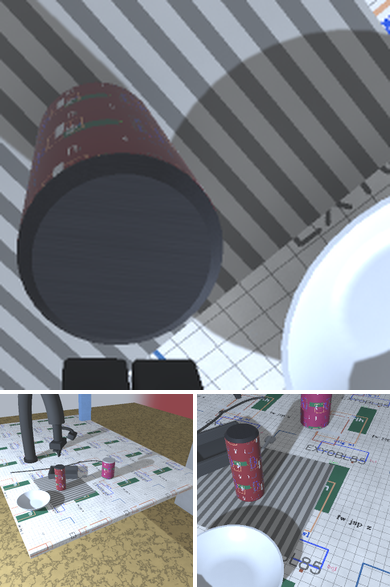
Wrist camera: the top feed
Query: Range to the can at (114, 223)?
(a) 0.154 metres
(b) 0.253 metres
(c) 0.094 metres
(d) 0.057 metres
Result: a
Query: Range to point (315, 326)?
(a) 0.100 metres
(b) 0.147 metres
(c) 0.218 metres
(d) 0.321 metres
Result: d
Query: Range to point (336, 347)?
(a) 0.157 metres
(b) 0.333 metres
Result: b
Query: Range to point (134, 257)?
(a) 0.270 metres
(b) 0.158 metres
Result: b
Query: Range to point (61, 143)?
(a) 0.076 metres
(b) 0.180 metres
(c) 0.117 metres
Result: b
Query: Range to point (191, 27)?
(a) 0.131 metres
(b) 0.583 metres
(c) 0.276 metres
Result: c
